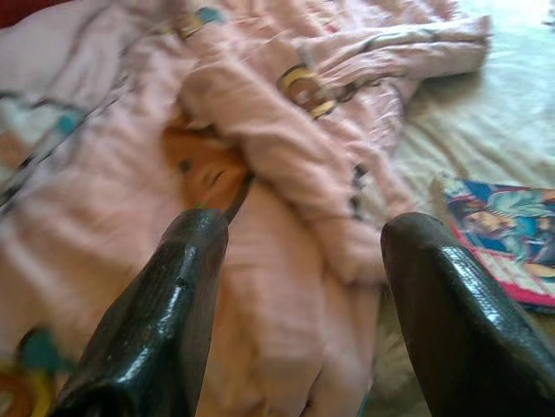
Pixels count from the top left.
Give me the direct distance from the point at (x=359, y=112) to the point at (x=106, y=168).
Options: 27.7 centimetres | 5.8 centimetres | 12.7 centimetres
27.7 centimetres
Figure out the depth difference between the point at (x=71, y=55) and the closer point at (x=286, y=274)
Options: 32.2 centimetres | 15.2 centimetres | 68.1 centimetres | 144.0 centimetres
15.2 centimetres
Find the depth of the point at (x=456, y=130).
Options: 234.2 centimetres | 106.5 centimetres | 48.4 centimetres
48.4 centimetres
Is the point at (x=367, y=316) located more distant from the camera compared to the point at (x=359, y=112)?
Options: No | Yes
No
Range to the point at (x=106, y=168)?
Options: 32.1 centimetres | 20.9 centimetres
32.1 centimetres
